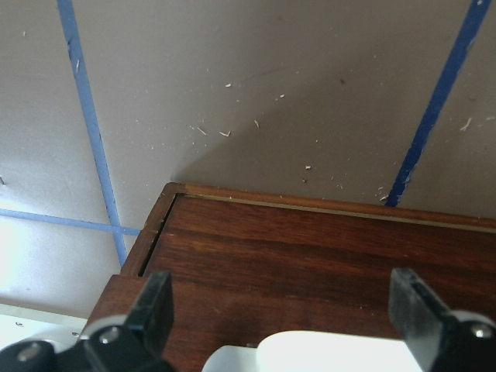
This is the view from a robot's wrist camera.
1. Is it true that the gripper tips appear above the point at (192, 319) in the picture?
Yes.
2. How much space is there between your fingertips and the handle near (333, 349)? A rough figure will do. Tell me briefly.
About 69 millimetres straight-line.
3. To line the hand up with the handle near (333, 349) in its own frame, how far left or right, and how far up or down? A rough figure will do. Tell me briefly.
Move the gripper 31 millimetres right and 56 millimetres down.
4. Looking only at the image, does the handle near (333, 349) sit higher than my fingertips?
No.
